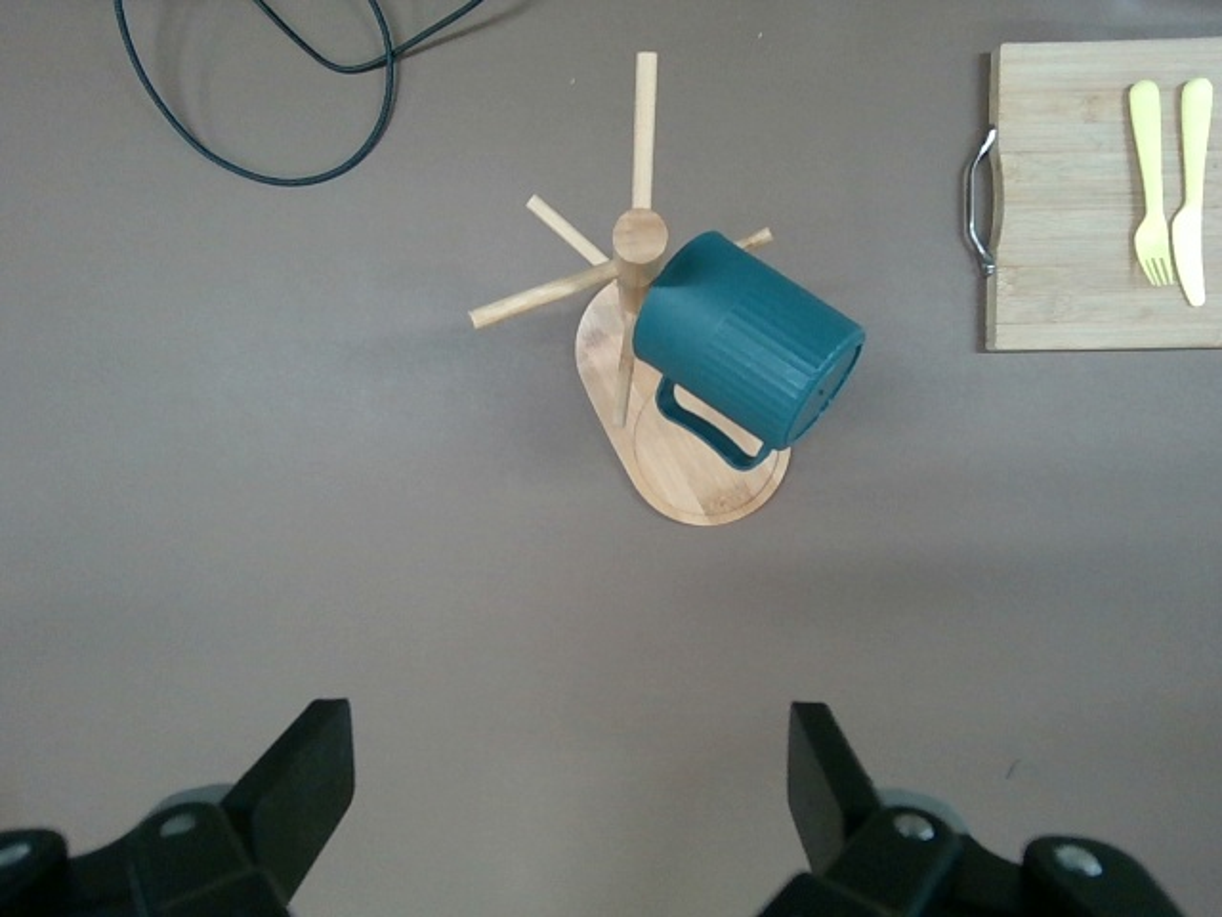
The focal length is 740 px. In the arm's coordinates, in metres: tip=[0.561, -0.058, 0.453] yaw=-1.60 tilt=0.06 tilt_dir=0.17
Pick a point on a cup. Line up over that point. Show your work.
Cup: pixel (732, 333)
Going straight down, the gripper lands at: (612, 522)
Error right in the image ≈ 0.067 m
Error up in the image ≈ 0.120 m
Image right, in the arm's axes = (cos(yaw), sin(yaw)) = (cos(-1.60), sin(-1.60)) = (-0.029, -1.000)
Image up, in the arm's axes = (-sin(yaw), cos(yaw)) = (1.000, -0.029)
Move = error right * image right + error up * image up = 0.067 * (-0.029, -1.000) + 0.120 * (1.000, -0.029) = (0.118, -0.070) m
New position = tip + move = (0.561, -0.058) + (0.118, -0.070) = (0.679, -0.128) m
Distance to move = sqrt(0.118^2 + (-0.070)^2) = 0.137 m
Lined up already (within 0.02 m)? 0.137 >= 0.02, so no
